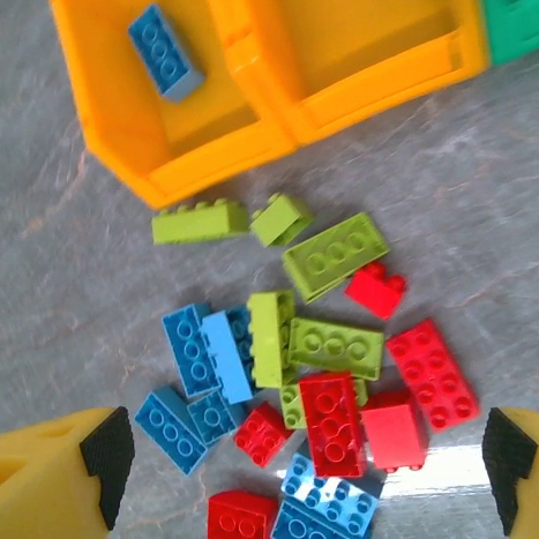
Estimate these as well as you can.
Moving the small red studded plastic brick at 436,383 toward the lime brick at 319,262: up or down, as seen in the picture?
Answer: up
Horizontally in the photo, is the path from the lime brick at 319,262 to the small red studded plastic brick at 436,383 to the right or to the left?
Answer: right
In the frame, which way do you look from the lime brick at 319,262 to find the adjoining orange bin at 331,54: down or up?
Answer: up
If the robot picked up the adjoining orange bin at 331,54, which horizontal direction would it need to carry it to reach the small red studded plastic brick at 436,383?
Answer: right
